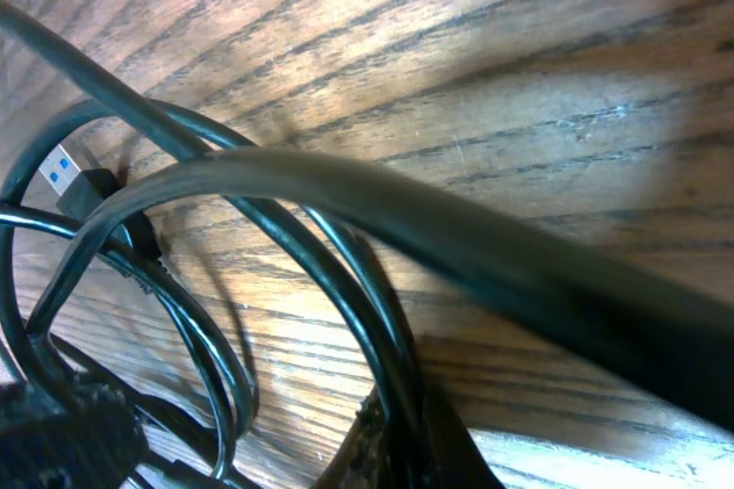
would 0.11 m of forward travel leave the gripper short of the plug located at [84, 184]
Answer yes or no.
Answer: No
Does the robot need to move its hand up or down, as its camera sees things, to point at the plug located at [84, 184]?
Answer: Up
Where does the plug located at [84, 184] sit, left or right, with respect to the gripper?
Answer: Left
